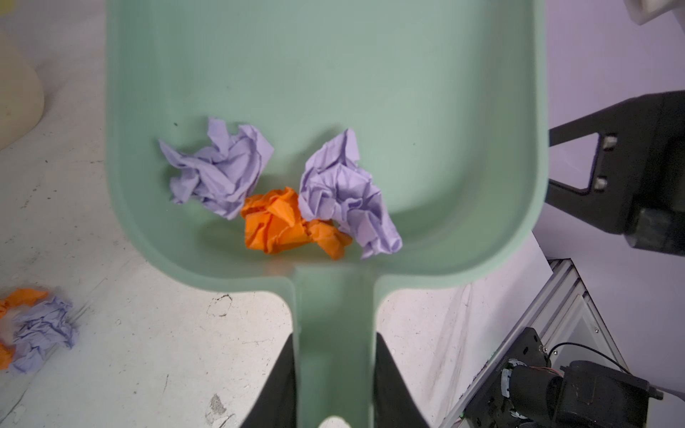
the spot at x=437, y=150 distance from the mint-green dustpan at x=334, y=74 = 5 cm
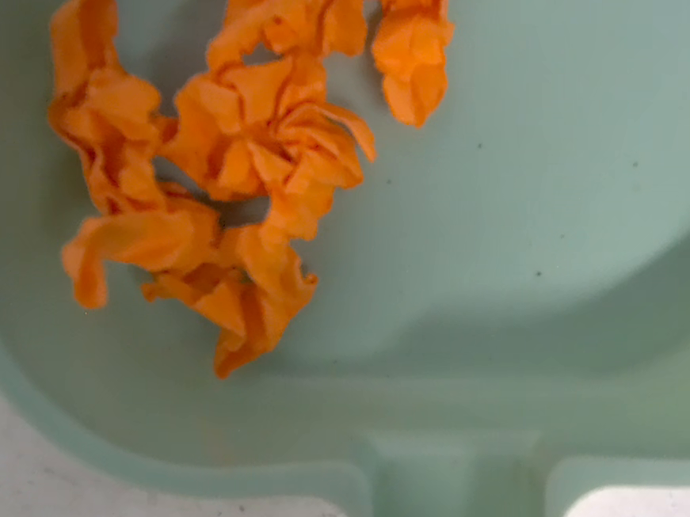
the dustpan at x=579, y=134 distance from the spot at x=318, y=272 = 5 cm
